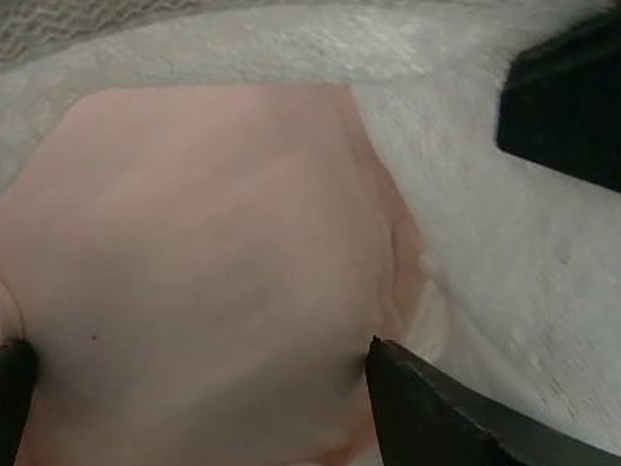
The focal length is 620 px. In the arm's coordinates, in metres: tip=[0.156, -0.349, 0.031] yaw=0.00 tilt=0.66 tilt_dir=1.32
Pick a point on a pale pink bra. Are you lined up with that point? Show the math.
Pale pink bra: at (201, 278)
Spot straight below the gripper: (208, 353)
Offset right in the picture ≈ -0.002 m
Offset up in the picture ≈ 0.020 m
Picture right, in the arm's axes = (cos(yaw), sin(yaw)) = (cos(0.00), sin(0.00)) = (1.000, 0.000)
Picture up, in the arm's axes = (-sin(yaw), cos(yaw)) = (0.000, 1.000)
Move = offset right × picture right + offset up × picture up = -0.002 × (1.000, 0.000) + 0.020 × (0.000, 1.000) = (-0.002, 0.020) m
Goal = tip + move = (0.156, -0.349) + (-0.002, 0.020) = (0.154, -0.329) m
Distance to move = √((-0.002)² + 0.020²) = 0.02010 m
Lined up (within 0.02 m)? 0.02010 ≥ 0.02, so no
